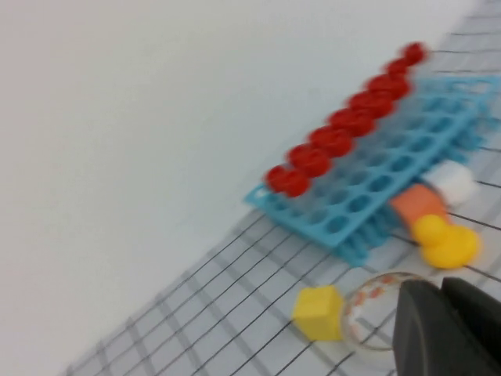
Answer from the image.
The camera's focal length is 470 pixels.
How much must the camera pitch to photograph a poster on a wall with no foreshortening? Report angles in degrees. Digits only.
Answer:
25
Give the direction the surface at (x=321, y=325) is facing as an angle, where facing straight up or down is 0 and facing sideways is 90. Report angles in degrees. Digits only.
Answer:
89
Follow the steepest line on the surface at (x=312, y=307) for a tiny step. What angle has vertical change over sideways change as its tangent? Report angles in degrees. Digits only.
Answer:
2
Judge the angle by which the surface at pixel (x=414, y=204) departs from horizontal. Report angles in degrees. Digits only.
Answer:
9
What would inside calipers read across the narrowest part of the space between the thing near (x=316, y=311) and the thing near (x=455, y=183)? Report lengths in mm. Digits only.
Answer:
142
